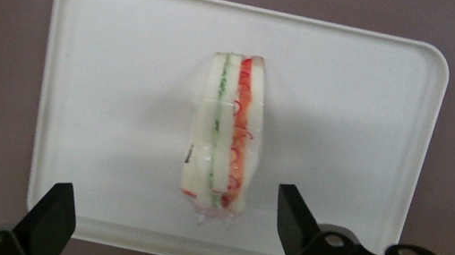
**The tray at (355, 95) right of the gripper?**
Yes

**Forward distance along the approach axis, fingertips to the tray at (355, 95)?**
Roughly 0.178 metres

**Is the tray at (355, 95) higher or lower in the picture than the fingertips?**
Higher

